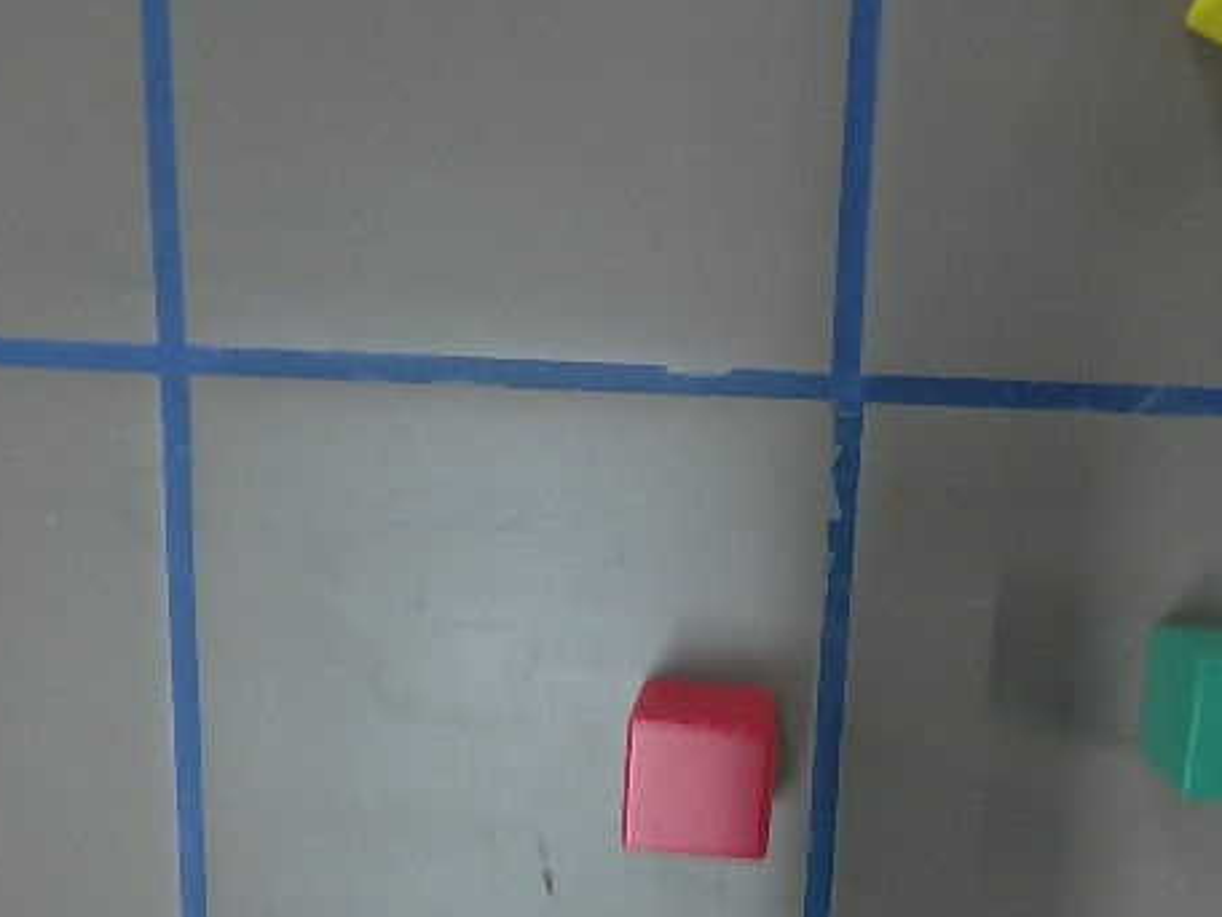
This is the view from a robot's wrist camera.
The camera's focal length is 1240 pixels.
Operator: Quick one: is the block seen at column 703, row 738 under 7.1 centimetres wide? Yes or no?
Robot: Yes
